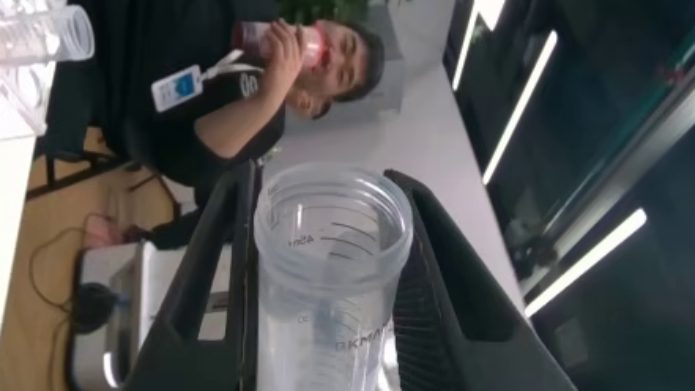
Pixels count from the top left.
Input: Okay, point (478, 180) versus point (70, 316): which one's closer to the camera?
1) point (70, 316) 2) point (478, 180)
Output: 1
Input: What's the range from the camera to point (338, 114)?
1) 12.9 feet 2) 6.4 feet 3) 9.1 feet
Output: 1
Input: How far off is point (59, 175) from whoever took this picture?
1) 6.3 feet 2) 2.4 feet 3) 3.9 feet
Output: 1
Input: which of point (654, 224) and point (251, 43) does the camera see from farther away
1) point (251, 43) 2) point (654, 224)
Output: 2
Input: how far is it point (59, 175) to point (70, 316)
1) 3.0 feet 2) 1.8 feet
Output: 2
